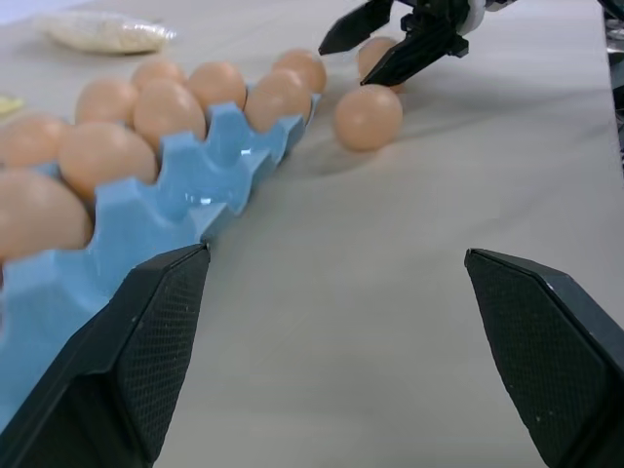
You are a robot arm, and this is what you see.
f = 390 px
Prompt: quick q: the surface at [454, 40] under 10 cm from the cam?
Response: nope

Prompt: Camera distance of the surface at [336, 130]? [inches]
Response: 9.5 in

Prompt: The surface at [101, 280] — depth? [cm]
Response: 15.3 cm

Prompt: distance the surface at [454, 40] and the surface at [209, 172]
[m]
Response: 0.194 m

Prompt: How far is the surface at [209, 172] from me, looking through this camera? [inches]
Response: 7.7 in

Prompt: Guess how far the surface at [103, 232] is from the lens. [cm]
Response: 15.3 cm

